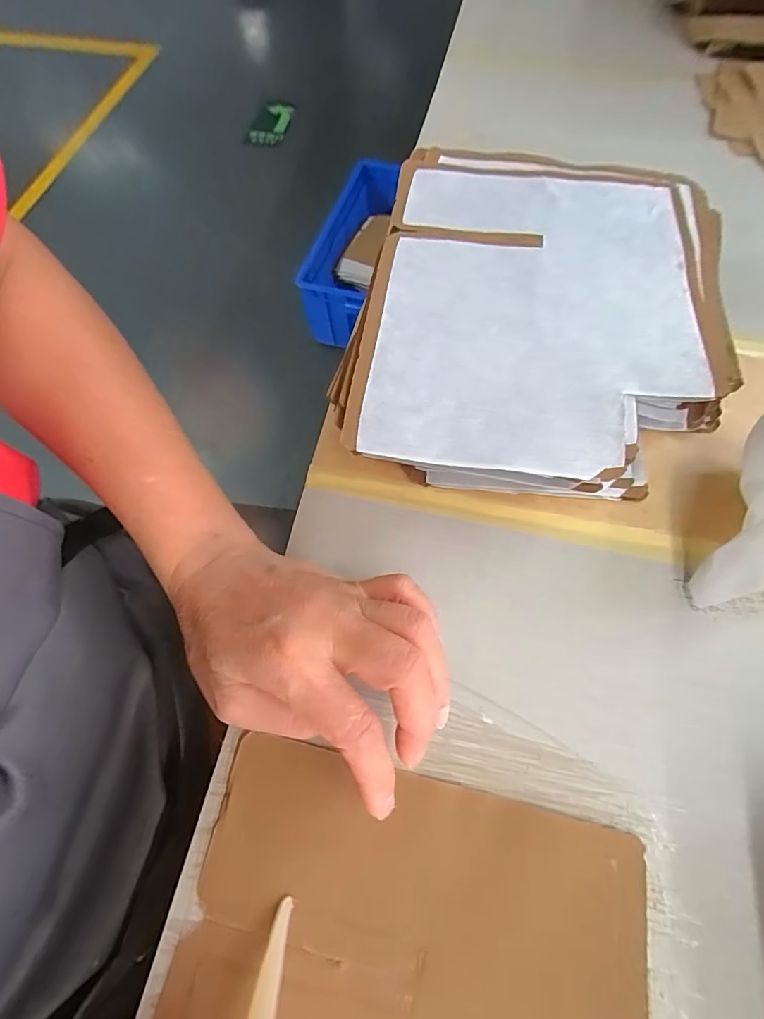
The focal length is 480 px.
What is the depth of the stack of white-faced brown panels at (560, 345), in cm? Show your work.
Edge pixels: (334, 378), (743, 381)
True size: about 26.7 cm
Apparent size = sqrt((743 - 334)^2 + (381 - 378)^2) = 409 px
Distance = focal length * true size / apparent size = 480 * 26.7 / 409 = 31.3 cm
